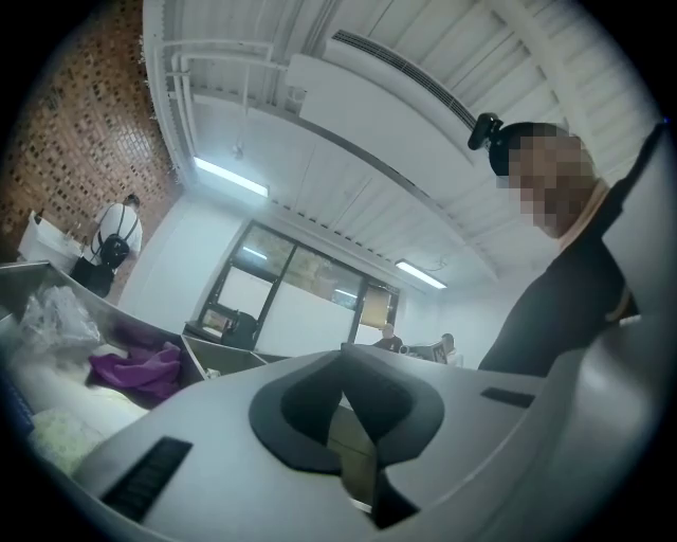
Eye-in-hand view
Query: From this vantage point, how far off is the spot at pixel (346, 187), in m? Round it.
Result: 2.0 metres
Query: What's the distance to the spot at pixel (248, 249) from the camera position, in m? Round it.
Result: 2.7 metres
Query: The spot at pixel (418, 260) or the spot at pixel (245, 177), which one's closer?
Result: The spot at pixel (245, 177)
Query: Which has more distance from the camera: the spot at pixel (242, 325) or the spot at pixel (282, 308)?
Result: The spot at pixel (282, 308)
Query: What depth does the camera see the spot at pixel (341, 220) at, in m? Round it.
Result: 2.6 metres
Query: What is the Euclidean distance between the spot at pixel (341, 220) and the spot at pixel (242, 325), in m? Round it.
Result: 2.1 metres
